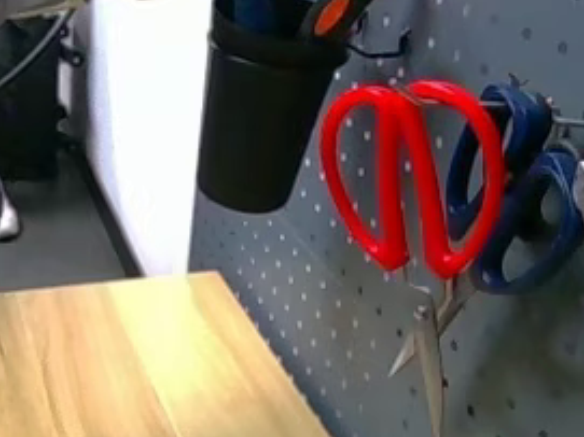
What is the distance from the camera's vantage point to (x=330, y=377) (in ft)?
2.037

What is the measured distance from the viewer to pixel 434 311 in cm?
46.1

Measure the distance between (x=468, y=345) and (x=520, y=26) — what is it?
0.557 ft

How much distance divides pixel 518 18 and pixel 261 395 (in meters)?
0.339

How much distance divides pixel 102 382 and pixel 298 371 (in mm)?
153

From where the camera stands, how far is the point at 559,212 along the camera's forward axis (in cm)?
34.2

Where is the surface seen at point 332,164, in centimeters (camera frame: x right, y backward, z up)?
(1.9, -42.1, 2.7)

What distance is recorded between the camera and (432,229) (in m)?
0.361

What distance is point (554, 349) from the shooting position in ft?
1.296

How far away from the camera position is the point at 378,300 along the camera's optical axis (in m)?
0.547

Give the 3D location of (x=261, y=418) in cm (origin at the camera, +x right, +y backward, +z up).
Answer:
(-2.2, -59.4, -13.6)

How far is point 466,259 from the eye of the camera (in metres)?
0.354

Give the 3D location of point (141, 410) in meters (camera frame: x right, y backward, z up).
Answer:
(-0.103, -0.581, -0.129)

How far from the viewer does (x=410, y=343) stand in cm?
51.1

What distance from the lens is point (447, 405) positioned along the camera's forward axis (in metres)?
0.487

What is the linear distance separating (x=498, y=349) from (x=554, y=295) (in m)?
0.057

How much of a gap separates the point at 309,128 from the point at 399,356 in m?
0.149
